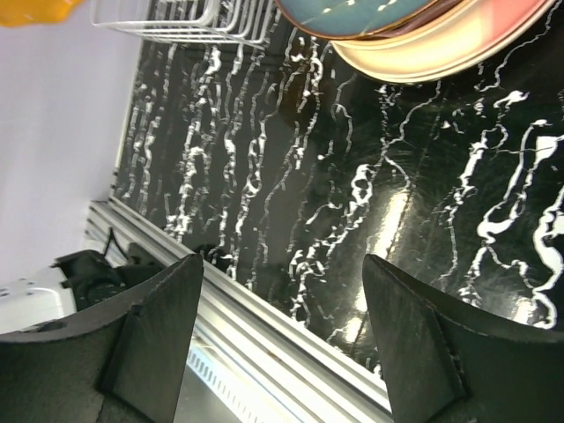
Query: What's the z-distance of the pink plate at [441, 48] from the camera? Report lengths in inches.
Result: 10.6
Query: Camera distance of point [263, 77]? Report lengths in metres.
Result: 0.459
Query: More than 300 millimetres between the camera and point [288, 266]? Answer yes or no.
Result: Yes
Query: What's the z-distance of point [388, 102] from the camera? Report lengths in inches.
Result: 13.8
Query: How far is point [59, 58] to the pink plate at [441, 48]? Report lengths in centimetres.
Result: 68.8
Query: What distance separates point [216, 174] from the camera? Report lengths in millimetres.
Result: 513
